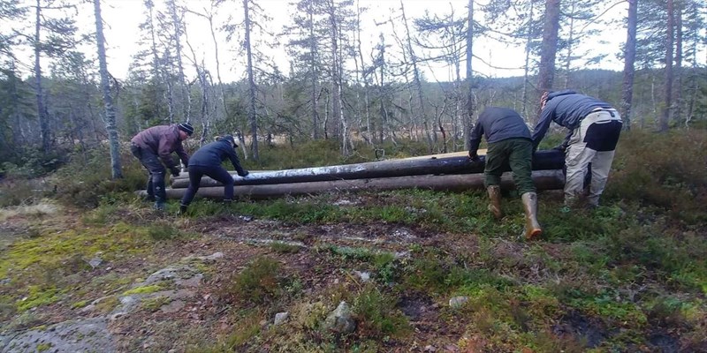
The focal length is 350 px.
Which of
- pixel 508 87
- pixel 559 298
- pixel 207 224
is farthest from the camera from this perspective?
pixel 508 87

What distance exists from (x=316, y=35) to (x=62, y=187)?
17.2 meters

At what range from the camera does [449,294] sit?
348 cm

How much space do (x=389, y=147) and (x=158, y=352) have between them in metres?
15.4

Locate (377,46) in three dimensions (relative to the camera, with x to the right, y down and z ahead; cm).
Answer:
(139, -744, 2005)

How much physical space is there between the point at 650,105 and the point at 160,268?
53.6 metres

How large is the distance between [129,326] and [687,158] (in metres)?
8.30

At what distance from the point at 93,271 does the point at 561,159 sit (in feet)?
23.8

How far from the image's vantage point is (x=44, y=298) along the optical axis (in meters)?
4.15

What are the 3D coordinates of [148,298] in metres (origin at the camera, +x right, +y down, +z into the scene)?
(-2.26, 1.35, 3.87)

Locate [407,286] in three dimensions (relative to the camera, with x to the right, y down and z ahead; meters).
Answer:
(0.56, 1.14, 3.64)

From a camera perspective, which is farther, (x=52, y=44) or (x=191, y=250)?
(x=52, y=44)

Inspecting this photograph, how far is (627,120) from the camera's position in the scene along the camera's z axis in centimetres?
1331

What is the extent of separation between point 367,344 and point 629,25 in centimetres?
1629

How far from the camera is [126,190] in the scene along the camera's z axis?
900cm

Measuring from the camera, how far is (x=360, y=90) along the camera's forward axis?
25.1 metres

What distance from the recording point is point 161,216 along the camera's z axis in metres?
7.07

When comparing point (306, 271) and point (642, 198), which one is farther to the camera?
point (642, 198)

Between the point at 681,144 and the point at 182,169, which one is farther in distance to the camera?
the point at 182,169

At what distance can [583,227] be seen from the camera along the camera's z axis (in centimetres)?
451

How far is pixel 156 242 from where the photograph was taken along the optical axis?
564 cm

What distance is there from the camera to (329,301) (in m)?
3.40

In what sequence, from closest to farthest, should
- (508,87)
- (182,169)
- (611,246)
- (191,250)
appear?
(611,246) < (191,250) < (182,169) < (508,87)
